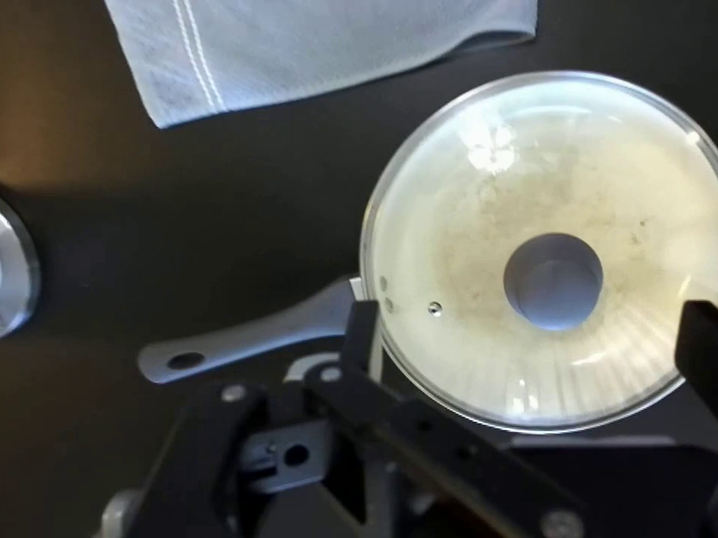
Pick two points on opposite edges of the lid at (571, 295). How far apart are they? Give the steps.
Physical span ≈ 28.1 cm
Edge pixels: (494, 82), (616, 418)
Apparent span = √((616 - 494)² + (418 - 82)²) = 357 px
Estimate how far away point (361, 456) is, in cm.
9.8
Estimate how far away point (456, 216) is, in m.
0.466
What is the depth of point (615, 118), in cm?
39.3
